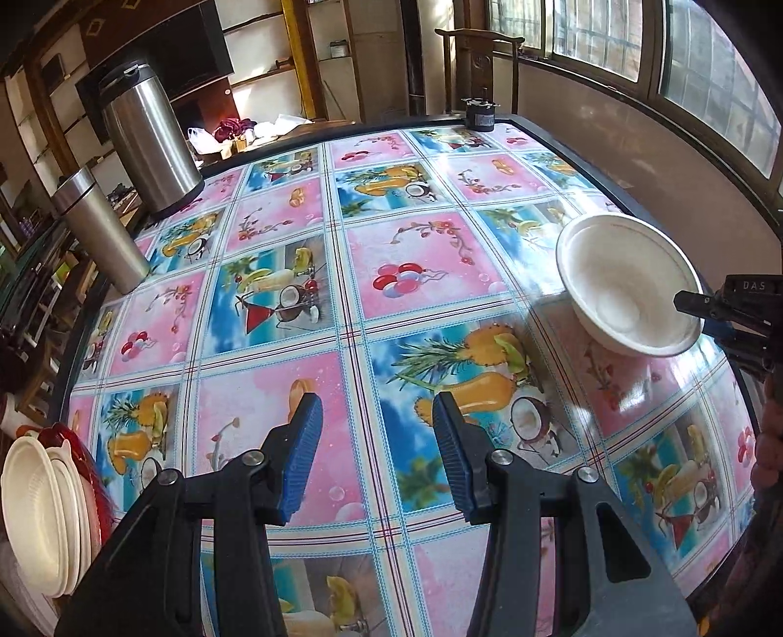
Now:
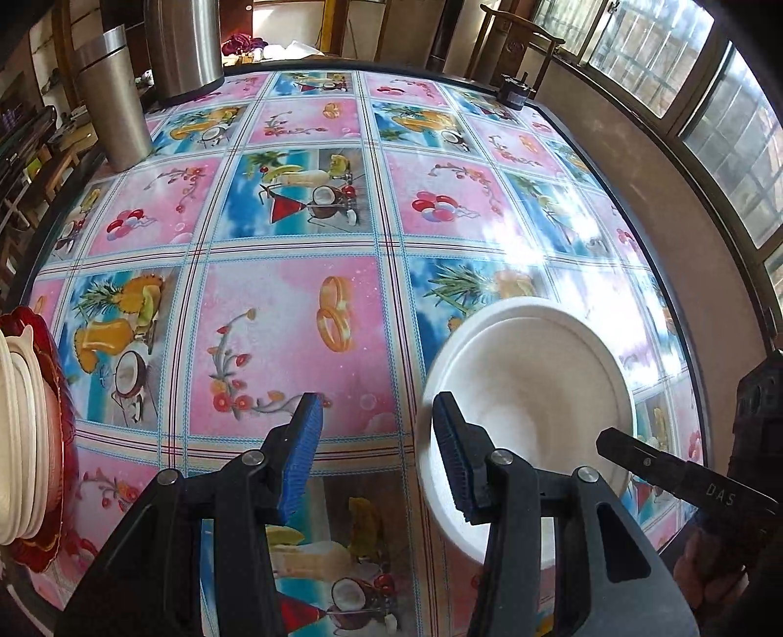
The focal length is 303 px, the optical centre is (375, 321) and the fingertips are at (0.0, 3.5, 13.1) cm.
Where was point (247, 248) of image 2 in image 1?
[228, 361]
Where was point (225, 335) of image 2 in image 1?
[217, 442]
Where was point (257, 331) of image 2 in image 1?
[241, 438]
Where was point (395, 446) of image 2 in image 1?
[365, 532]
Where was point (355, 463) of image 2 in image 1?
[330, 548]
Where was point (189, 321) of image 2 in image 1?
[190, 431]
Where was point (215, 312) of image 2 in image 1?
[208, 423]
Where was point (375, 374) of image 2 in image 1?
[341, 468]
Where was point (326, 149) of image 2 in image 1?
[291, 243]
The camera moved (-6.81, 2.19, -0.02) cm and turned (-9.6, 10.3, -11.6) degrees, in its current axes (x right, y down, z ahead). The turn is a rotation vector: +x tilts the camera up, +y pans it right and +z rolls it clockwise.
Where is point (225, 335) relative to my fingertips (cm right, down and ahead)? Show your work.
Same point in image 1: (217, 442)
Lens distortion: too large to triangulate
Estimated depth ≈ 17.5 cm
Right of the camera ≈ -9.5 cm
Down from the camera ≈ 0.9 cm
Offset = (right, down, depth) − fingertips = (-9.5, 0.9, 17.5) − (0.0, 3.5, 13.1) = (-9.5, -2.6, 4.4) cm
Between the fingers? no
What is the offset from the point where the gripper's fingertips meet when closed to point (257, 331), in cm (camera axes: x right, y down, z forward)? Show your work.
Same point in image 1: (241, 438)
Lens distortion: too large to triangulate
Estimated depth ≈ 17.9 cm
Right of the camera ≈ -7.4 cm
Down from the camera ≈ 0.6 cm
Offset = (right, down, depth) − fingertips = (-7.4, 0.6, 17.9) − (0.0, 3.5, 13.1) = (-7.4, -2.9, 4.8) cm
Between the fingers? no
